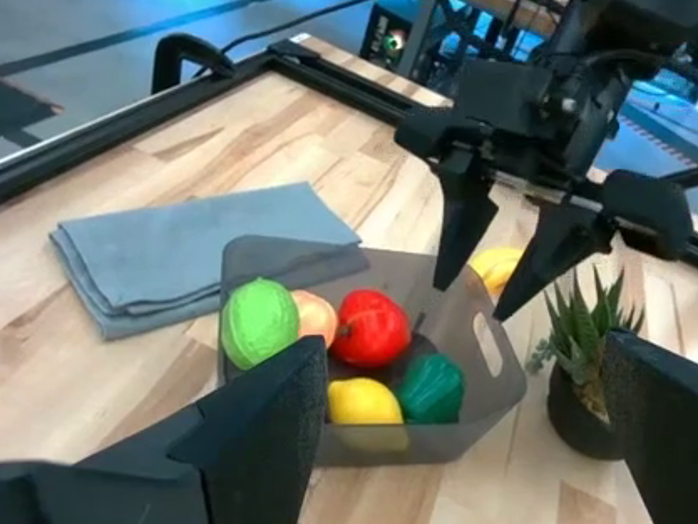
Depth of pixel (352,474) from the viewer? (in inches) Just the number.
14.2
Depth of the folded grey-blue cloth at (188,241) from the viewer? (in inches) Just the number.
18.5
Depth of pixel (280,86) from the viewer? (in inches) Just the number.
30.2
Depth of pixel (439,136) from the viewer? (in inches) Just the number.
13.4
